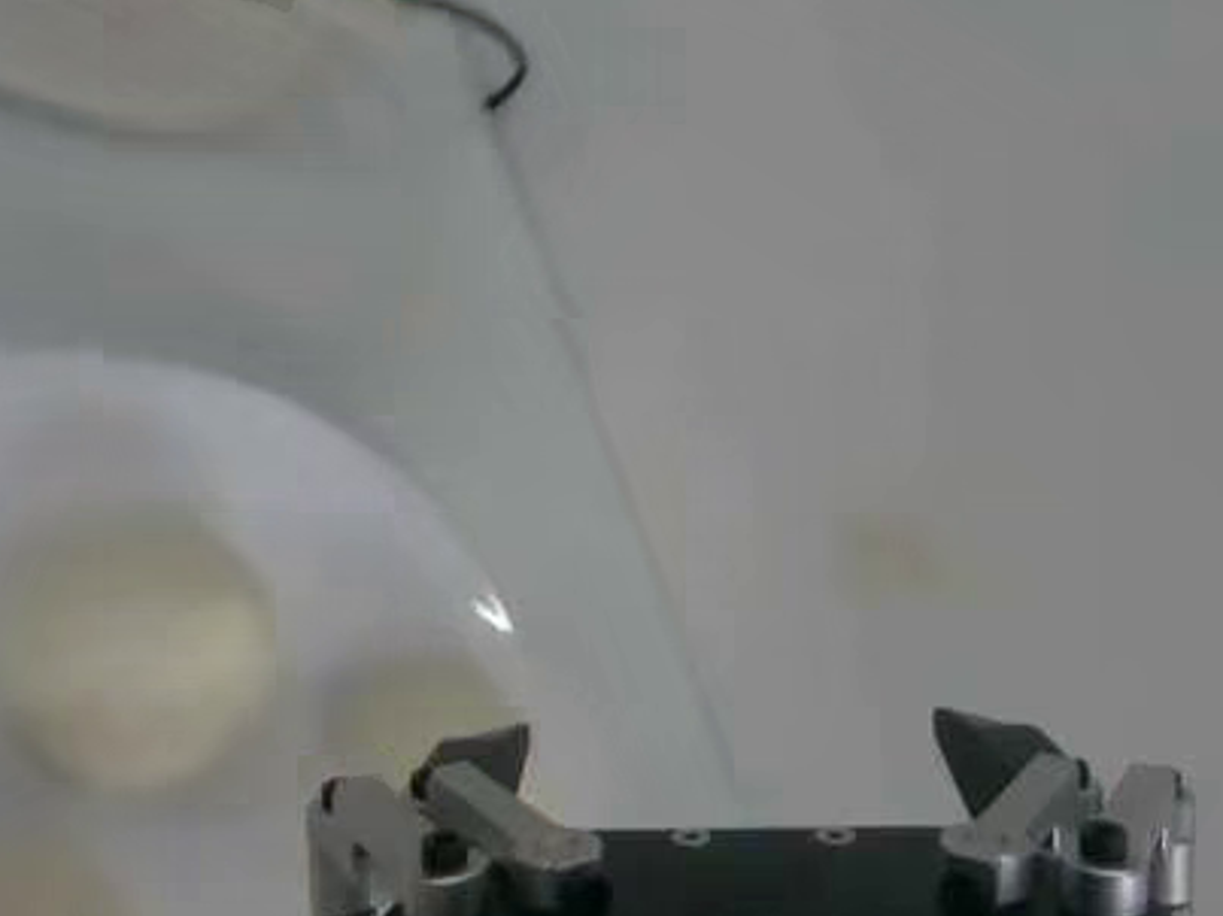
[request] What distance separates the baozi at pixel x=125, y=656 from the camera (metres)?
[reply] I'd estimate 0.301 metres.
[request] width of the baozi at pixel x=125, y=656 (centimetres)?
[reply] 8.3 centimetres or so.
